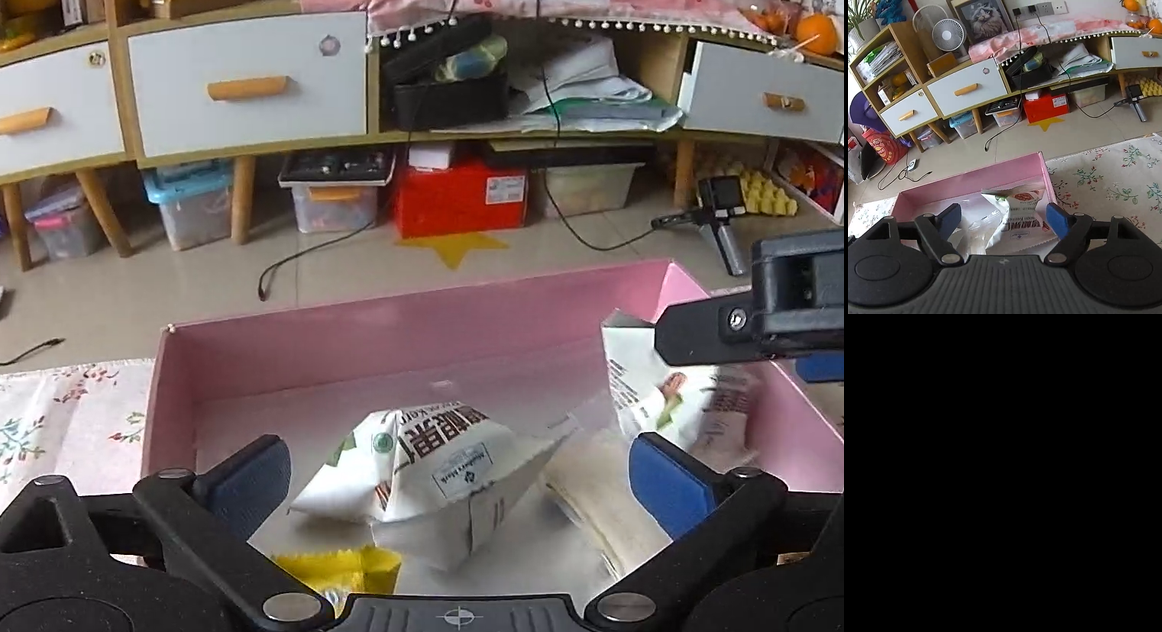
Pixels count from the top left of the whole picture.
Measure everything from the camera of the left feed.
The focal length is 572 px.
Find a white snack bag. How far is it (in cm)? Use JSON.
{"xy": [438, 474], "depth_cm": 17.1}
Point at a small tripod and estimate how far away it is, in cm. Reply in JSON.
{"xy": [721, 210], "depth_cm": 92.5}
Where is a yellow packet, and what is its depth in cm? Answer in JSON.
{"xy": [338, 570], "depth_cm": 16.0}
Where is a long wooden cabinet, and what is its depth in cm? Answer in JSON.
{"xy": [247, 80], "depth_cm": 75.5}
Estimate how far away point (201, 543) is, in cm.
7.2
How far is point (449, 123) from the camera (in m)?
0.879
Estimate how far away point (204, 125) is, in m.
0.780
